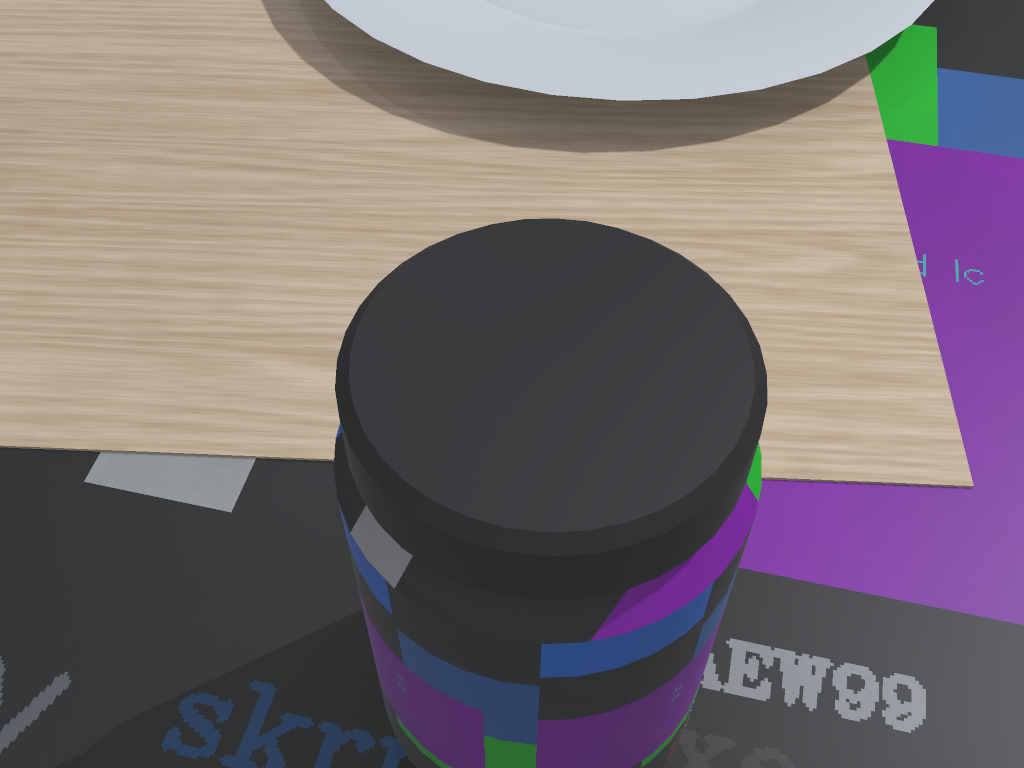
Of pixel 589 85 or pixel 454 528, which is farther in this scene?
pixel 589 85

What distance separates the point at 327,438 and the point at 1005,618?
0.503ft

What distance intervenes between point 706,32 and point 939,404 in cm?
14.8

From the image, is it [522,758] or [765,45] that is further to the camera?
[765,45]

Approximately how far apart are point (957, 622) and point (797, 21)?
20.0 cm

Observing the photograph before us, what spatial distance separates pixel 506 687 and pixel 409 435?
0.041 metres

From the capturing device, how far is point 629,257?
15.4 cm

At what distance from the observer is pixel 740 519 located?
14.9 cm

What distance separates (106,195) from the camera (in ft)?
1.016

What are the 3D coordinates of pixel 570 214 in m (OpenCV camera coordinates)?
(0.016, -0.047, 0.305)

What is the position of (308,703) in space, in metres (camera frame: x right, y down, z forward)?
(-0.040, 0.063, 0.218)

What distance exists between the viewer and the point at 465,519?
12.8 centimetres

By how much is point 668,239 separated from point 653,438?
172 mm

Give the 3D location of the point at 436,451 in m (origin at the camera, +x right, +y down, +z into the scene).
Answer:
(-0.009, 0.008, 0.133)

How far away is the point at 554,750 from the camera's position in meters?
0.169

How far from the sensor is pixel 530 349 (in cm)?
14.3

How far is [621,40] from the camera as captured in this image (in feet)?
1.128

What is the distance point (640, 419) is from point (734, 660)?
0.106m

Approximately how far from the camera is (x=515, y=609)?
0.456 feet

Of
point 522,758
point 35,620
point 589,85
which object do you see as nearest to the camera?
point 522,758

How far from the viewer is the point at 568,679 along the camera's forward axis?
0.148m

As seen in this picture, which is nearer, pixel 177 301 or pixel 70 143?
pixel 177 301

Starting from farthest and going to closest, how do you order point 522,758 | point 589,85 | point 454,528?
point 589,85, point 522,758, point 454,528
